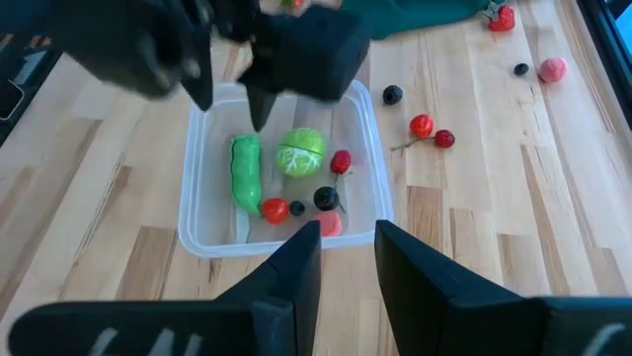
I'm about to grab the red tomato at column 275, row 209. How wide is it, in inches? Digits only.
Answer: 1.0
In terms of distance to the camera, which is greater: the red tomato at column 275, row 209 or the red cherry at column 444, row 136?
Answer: red cherry
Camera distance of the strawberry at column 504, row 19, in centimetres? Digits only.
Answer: 44.6
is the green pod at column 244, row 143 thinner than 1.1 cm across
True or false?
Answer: false
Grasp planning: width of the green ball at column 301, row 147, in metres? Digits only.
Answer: 0.044
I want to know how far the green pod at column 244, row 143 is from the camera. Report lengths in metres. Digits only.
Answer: 0.328
